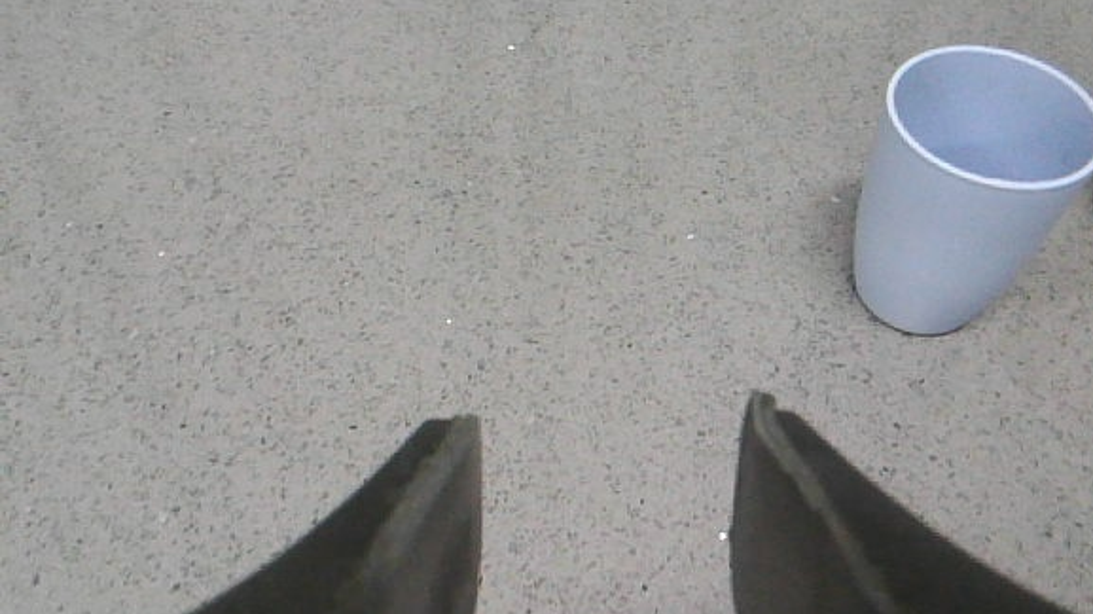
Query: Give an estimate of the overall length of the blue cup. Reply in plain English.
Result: Roughly 4.6in at its longest.
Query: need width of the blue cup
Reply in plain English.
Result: The blue cup: about 3.0in.
